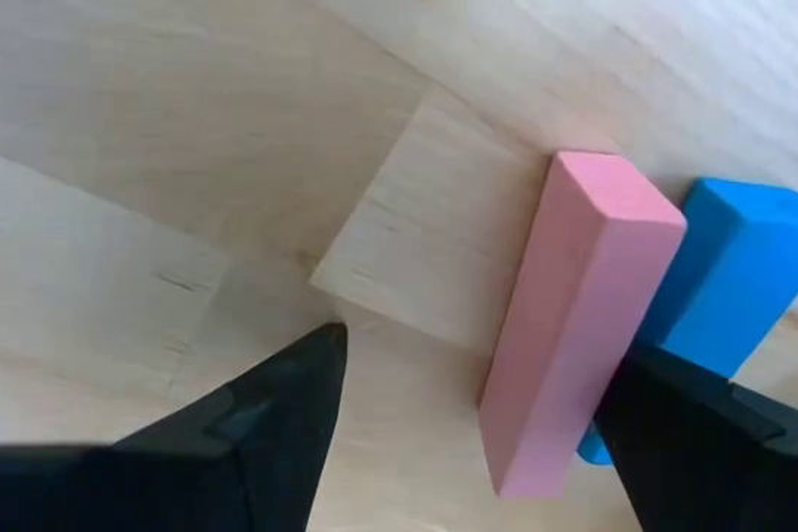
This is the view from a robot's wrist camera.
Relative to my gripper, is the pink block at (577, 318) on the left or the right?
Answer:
right
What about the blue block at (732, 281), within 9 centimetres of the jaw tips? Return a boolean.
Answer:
True
